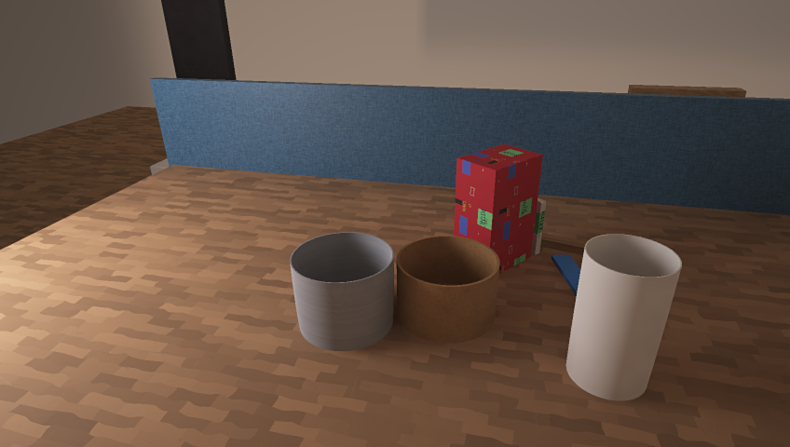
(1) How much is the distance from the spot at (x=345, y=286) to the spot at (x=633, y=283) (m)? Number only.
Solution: 0.30
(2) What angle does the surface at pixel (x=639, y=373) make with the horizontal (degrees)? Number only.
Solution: 89
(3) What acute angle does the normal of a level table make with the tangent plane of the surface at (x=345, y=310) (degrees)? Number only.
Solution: 1
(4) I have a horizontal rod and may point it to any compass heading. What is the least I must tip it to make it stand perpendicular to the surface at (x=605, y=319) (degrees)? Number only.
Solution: 0
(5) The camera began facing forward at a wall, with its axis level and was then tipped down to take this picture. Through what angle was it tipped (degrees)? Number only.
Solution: 26
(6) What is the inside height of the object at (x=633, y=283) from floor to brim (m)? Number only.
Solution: 0.15
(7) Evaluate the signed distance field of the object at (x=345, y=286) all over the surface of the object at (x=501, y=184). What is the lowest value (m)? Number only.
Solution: 0.15
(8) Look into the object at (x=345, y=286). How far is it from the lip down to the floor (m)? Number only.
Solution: 0.10
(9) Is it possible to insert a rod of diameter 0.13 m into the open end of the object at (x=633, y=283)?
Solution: no
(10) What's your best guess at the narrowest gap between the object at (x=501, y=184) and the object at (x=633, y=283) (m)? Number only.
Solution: 0.18
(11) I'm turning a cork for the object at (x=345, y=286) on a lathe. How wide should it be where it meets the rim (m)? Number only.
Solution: 0.13
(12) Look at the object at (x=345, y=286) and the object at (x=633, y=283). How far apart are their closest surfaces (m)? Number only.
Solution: 0.21
